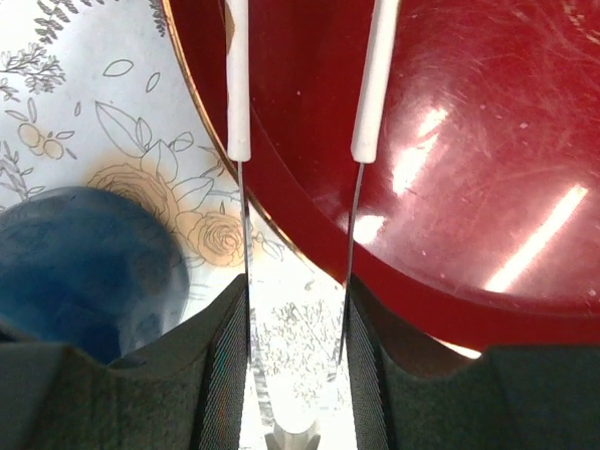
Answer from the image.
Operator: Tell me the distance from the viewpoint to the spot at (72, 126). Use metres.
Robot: 0.171 m.
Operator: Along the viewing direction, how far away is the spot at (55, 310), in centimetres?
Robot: 11.6 cm.
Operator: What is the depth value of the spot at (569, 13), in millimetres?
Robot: 136 mm.
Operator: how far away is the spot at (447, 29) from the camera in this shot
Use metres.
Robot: 0.141 m.
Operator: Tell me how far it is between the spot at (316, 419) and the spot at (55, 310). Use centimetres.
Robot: 15.9 cm.
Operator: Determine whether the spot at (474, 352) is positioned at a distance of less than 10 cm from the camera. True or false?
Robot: False.
